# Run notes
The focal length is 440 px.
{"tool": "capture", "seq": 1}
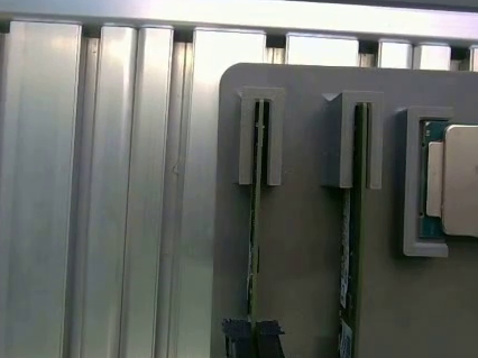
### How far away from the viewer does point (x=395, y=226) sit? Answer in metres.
0.182 meters.

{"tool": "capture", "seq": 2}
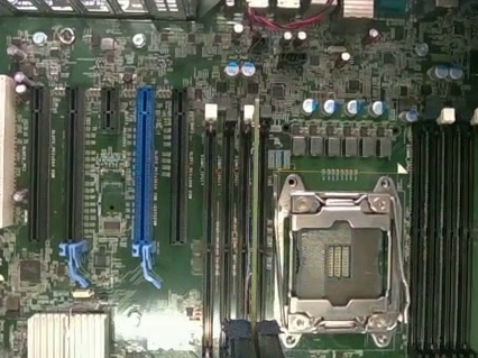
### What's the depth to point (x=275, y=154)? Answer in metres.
The camera is 0.265 meters from point (x=275, y=154).

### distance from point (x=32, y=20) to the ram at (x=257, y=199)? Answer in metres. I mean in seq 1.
About 0.127 meters, straight-line.

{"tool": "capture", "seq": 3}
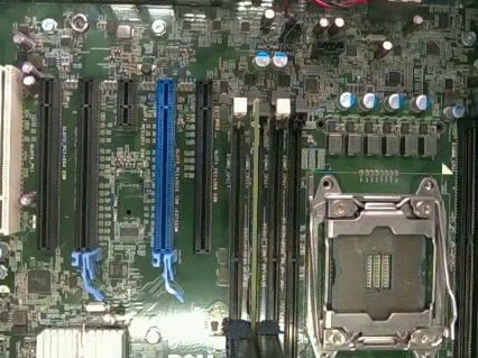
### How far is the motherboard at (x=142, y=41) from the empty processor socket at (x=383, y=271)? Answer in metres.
It's about 0.180 meters.

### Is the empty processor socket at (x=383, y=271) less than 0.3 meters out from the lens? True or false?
true

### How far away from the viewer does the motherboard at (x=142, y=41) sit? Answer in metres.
Maybe 0.236 meters.

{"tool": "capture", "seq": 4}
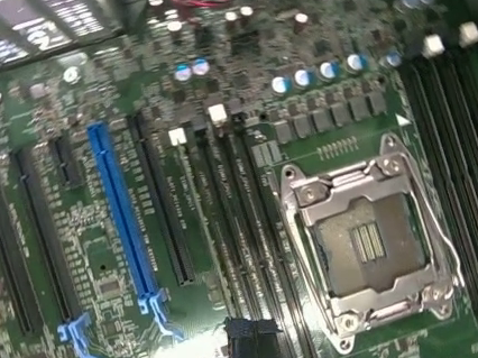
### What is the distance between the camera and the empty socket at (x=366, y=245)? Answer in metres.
It's roughly 0.233 meters from the lens.

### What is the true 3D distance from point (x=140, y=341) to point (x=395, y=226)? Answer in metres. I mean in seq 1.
0.118 meters

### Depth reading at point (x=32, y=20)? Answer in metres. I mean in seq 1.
Around 0.188 meters.

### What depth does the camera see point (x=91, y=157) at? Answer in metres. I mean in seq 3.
0.234 meters or so.

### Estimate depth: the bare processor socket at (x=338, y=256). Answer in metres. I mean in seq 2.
Somewhere near 0.265 meters.

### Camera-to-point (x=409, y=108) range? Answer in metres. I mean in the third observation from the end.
Close to 0.269 meters.

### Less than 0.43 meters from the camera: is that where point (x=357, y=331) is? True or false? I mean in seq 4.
true

